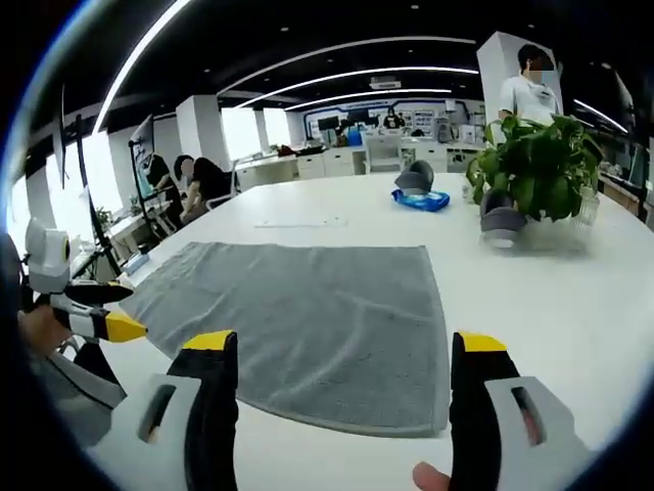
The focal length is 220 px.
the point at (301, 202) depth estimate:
78.7 cm
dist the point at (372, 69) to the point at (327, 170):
353.4 cm
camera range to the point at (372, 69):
397.2 cm
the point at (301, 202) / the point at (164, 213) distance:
215.4 cm
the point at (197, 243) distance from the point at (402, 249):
60.1 cm
